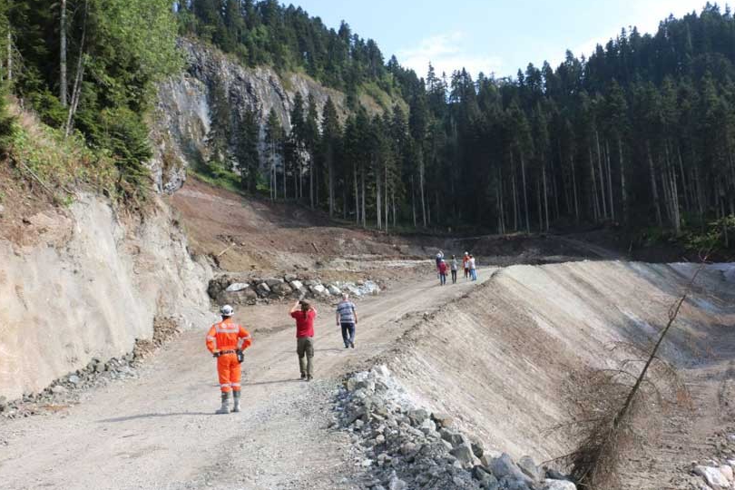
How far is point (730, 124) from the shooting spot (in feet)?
172

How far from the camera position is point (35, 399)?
10.0 meters

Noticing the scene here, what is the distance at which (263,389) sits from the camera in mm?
10460

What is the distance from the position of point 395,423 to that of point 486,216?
69.2 meters

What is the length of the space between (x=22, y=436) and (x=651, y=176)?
6699 cm

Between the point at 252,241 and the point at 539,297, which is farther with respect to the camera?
the point at 252,241

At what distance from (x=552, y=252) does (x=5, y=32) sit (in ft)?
155

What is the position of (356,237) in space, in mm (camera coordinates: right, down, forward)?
(-1142, -778, 51658)

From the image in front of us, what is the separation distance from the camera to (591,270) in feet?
106

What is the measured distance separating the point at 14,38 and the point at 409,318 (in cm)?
1762

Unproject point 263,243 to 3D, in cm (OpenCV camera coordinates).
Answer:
(-884, -11, 4337)

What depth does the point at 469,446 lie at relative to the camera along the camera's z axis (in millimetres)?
6905

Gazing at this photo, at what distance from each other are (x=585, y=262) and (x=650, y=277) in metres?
5.43

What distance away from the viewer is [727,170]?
175 ft

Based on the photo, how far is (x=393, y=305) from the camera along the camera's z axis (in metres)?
21.8

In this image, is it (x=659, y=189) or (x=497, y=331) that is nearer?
(x=497, y=331)

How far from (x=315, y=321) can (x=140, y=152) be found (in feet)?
29.3

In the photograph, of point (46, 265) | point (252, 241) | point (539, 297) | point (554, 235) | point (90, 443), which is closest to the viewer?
point (90, 443)

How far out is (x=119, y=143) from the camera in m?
18.0

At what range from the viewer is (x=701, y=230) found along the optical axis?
4781cm

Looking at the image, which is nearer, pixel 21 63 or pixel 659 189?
pixel 21 63

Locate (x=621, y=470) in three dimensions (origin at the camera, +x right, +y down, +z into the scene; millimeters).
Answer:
(4639, 4124, 9180)

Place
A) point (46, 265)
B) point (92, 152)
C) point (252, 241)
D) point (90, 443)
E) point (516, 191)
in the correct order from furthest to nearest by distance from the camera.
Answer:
point (516, 191) > point (252, 241) > point (92, 152) > point (46, 265) > point (90, 443)
